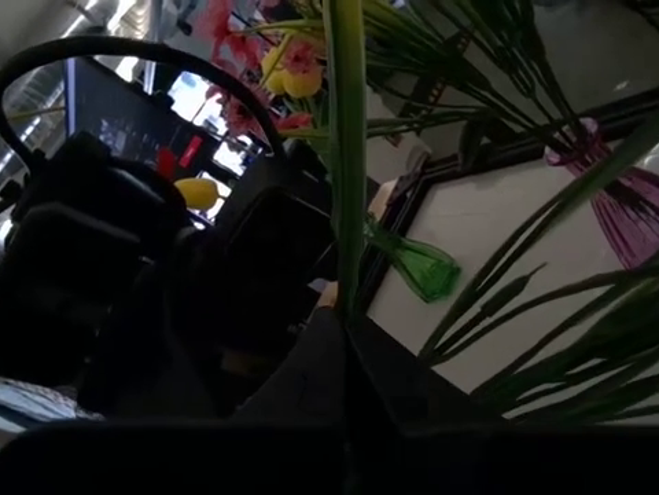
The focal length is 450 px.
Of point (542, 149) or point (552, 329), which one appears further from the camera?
point (542, 149)

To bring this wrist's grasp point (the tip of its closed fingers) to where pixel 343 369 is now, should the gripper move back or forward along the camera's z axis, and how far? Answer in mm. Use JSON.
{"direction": "back", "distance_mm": 33}

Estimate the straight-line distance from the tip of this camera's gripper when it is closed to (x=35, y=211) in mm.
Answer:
112

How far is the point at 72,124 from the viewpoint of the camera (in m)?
1.136

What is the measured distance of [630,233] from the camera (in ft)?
0.989

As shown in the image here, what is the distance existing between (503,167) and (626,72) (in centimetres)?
162.1

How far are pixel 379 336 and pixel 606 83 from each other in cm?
217.6

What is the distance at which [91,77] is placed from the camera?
3.045 ft

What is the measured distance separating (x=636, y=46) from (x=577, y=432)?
2299 millimetres

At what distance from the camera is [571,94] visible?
6.519 ft

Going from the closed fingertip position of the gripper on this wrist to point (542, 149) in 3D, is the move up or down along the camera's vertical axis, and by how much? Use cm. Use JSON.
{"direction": "up", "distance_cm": 13.1}

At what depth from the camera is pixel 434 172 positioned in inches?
27.41

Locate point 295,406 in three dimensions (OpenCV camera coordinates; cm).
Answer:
(-0.5, 2.2, 6.1)

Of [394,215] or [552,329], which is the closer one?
[552,329]

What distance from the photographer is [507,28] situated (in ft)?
0.722

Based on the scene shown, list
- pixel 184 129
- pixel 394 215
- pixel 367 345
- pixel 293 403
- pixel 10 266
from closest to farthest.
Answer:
pixel 293 403 < pixel 367 345 < pixel 10 266 < pixel 394 215 < pixel 184 129

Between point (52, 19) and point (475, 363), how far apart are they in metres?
5.011

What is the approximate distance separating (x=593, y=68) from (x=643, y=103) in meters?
1.849

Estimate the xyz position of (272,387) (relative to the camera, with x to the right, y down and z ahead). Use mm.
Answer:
(-9, 21, 66)

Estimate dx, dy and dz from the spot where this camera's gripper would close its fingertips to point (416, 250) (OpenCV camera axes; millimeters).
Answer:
(99, -15, 428)

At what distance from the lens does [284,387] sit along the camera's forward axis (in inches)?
2.60

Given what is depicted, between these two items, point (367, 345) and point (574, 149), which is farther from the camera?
point (574, 149)

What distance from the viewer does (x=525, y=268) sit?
0.456m

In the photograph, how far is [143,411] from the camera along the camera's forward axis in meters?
0.149

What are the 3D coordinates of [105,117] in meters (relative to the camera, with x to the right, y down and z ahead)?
(-0.544, -0.314, 1.045)

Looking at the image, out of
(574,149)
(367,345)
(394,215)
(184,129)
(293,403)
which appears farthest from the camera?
(184,129)
